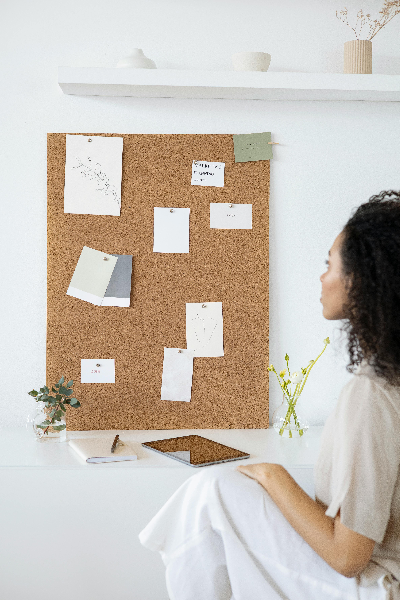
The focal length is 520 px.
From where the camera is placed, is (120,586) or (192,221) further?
(192,221)

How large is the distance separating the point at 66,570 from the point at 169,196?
3.14 ft

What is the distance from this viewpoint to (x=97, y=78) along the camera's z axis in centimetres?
133

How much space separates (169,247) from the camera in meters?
1.45

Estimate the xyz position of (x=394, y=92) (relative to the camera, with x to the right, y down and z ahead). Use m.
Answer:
(0.53, -0.56, 1.40)

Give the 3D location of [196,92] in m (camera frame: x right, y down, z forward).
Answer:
(-0.01, -0.56, 1.40)

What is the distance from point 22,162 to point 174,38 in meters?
0.55

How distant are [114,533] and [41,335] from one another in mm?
585

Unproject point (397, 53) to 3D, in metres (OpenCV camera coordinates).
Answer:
(0.57, -0.71, 1.49)

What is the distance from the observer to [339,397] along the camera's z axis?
0.78 metres

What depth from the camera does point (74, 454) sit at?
4.04ft

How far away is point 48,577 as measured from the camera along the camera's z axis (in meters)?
1.14

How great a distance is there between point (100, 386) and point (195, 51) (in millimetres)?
972

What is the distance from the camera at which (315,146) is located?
1486mm

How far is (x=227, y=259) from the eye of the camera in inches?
57.5

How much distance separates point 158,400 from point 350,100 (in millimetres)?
1012

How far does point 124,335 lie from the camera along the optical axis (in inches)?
57.1

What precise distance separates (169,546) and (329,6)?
1445 mm

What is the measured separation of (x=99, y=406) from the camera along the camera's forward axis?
4.74 feet

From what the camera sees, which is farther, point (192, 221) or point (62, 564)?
point (192, 221)
